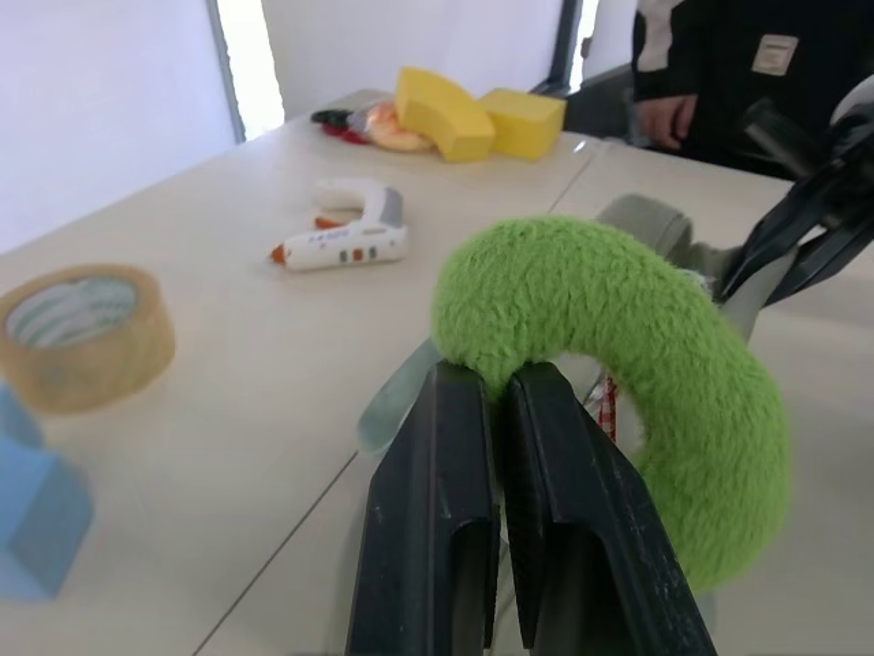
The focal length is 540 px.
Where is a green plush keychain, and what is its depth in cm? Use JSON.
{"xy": [615, 371], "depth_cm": 9.2}
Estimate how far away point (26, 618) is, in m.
0.239
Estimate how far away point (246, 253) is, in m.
0.475
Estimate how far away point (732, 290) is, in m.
0.231
